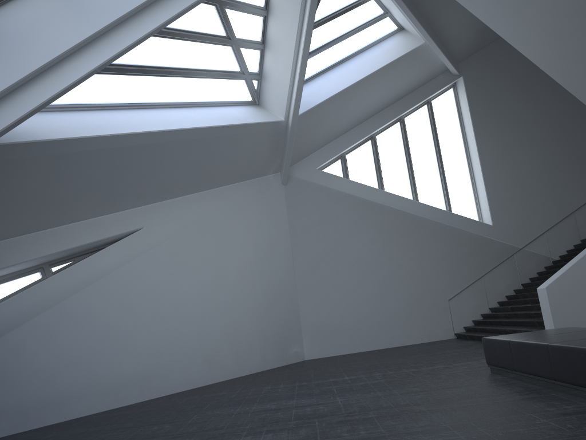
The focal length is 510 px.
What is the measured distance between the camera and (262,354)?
45.4 feet

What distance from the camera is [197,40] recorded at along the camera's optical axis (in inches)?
459

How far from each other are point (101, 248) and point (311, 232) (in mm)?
7310

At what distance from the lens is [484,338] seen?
8333 mm

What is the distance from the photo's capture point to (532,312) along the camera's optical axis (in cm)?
1344

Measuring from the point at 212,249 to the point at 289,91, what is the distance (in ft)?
16.1

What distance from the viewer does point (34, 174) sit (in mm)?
8682

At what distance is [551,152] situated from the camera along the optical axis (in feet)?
64.8

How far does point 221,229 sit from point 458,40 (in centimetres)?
1151

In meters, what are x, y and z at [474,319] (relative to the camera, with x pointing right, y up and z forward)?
(6.18, -3.41, 17.31)

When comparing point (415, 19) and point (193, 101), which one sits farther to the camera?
point (415, 19)

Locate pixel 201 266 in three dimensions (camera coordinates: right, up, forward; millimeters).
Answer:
(-2265, -1136, 12512)

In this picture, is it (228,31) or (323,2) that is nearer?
(228,31)

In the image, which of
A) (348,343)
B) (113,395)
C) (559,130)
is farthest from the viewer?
(559,130)

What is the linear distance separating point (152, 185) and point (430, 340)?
10.4 m

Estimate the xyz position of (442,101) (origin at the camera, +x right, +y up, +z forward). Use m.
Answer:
(5.78, 4.59, 19.69)

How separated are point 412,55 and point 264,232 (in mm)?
7925

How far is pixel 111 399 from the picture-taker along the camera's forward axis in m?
9.67

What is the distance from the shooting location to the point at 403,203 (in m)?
17.6

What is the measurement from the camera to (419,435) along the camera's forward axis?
4.89 metres

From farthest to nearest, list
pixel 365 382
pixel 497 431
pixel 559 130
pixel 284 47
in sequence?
pixel 559 130 > pixel 284 47 > pixel 365 382 > pixel 497 431

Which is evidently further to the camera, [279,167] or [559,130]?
[559,130]

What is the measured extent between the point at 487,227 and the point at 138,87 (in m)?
13.0
